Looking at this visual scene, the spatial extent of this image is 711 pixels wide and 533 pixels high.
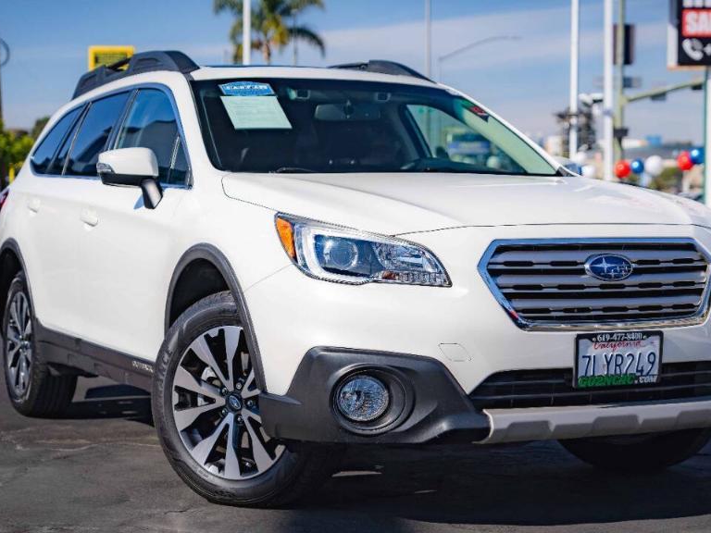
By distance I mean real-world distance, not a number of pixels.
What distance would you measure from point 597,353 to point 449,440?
0.62 m

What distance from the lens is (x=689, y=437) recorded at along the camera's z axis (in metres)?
5.71

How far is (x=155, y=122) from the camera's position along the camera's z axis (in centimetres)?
619

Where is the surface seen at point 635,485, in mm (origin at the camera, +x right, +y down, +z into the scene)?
(1219, 953, 5704)

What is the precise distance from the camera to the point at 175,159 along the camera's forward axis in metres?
5.80

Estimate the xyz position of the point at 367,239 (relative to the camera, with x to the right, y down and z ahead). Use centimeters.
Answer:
(4, -9, 454)

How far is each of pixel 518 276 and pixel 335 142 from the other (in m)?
1.70

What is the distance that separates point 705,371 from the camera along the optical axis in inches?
192

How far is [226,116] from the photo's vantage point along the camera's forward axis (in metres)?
5.84

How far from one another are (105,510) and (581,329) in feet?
6.53

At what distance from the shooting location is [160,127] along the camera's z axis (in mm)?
6100

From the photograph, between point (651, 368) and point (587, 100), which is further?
point (587, 100)

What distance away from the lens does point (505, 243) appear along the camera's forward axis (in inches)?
179

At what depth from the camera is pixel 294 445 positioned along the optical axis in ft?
15.3

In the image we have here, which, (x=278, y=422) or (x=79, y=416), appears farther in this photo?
(x=79, y=416)

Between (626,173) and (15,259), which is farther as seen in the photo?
(626,173)

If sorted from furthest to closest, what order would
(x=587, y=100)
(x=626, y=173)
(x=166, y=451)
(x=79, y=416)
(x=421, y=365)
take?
(x=626, y=173)
(x=587, y=100)
(x=79, y=416)
(x=166, y=451)
(x=421, y=365)

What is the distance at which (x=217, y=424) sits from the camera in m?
5.06

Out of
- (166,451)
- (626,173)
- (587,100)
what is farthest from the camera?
(626,173)

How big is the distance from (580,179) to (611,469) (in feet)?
4.38

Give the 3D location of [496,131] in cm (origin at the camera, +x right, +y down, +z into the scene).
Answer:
(71, -68, 659)

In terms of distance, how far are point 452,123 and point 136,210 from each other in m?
1.76

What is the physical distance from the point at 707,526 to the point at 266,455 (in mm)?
1674
